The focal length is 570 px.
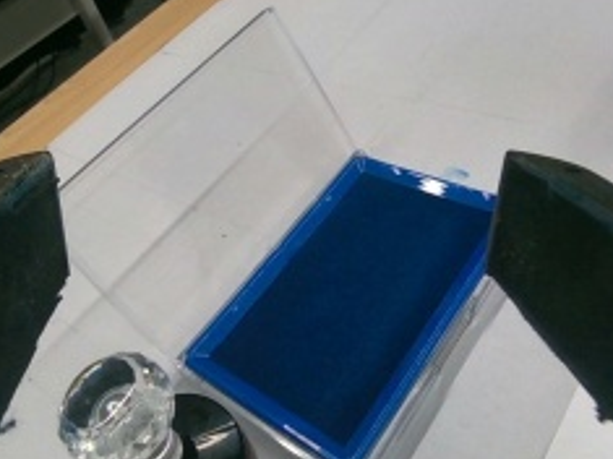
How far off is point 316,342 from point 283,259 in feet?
0.148

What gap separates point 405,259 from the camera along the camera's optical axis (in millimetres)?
240

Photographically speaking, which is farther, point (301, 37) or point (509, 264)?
point (301, 37)

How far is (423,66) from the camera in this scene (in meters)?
0.349

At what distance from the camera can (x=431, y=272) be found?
0.232 meters

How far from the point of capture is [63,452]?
0.226 metres

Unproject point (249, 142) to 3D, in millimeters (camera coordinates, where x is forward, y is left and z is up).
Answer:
(256, 27, 40)

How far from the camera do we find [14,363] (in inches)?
3.15

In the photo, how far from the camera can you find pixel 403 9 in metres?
0.399

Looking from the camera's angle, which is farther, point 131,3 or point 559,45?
point 131,3

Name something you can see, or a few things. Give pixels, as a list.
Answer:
- stamp (160, 449)

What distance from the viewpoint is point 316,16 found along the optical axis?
1.375 feet

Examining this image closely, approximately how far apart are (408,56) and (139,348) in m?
0.240

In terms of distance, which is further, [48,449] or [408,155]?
[408,155]

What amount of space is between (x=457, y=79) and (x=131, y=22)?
1.952 m

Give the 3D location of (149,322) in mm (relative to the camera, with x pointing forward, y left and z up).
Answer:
(231, 65, -39)

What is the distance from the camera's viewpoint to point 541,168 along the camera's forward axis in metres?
0.096

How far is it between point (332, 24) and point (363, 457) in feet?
1.018
